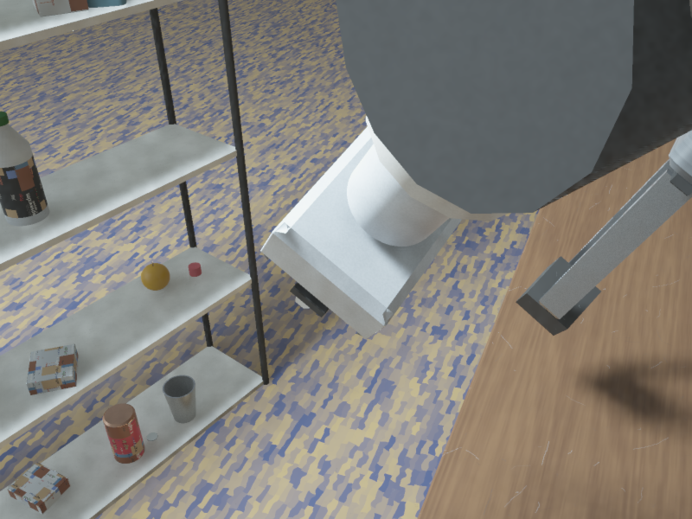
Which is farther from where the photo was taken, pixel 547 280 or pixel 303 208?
pixel 547 280

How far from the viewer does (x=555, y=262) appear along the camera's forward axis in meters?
0.474

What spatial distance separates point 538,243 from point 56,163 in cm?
243.5

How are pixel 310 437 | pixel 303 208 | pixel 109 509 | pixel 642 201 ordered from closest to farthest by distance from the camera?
pixel 303 208, pixel 642 201, pixel 109 509, pixel 310 437

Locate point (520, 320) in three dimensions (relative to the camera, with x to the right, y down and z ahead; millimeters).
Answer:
(148, 52, 594)

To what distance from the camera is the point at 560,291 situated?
45.2cm

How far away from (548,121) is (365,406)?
1.539m

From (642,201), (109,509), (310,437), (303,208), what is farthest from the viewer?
(310,437)

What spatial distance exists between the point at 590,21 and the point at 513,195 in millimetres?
44

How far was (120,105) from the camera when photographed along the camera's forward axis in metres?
3.173

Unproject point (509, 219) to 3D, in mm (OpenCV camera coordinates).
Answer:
(540, -133, 2316)

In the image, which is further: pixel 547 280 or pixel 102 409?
pixel 102 409

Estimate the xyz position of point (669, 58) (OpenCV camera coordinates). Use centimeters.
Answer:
(6.3, -3.9, 13.5)

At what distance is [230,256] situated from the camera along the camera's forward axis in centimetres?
216.3

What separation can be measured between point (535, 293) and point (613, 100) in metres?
0.348

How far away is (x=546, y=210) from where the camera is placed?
29.18 inches

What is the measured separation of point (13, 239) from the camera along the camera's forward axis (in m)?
1.100

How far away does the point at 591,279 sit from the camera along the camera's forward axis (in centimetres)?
43.9

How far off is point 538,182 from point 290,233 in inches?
5.35

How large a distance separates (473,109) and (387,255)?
0.127m

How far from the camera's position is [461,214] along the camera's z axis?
22.7 centimetres

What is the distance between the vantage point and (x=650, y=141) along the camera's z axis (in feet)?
0.506
